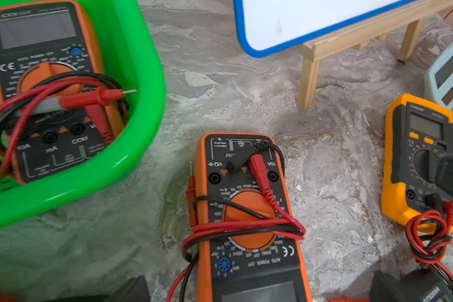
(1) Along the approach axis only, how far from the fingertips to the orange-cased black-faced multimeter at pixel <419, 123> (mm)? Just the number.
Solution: 188
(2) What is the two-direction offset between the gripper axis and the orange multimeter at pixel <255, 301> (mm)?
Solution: 3 to the left, 70 down
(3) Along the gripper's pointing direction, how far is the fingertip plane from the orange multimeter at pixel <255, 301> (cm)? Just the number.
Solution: 3.8
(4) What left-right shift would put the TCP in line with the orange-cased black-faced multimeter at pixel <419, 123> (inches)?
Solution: 7.1 to the right
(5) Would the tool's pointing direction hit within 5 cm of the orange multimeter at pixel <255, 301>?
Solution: No
